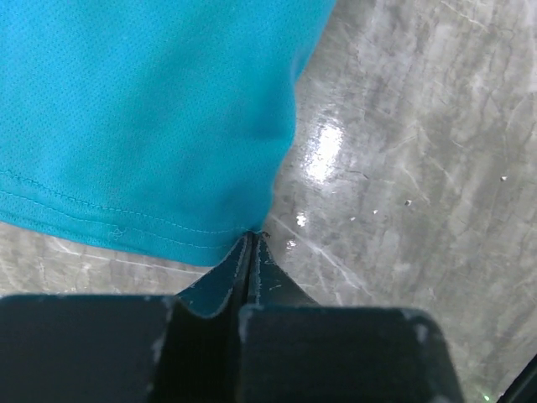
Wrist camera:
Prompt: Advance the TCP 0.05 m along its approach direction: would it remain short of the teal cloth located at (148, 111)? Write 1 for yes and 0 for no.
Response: 0

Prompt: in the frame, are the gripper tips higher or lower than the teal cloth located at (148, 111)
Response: lower

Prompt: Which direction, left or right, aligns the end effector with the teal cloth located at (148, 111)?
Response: left

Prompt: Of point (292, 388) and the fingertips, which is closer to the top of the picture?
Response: the fingertips

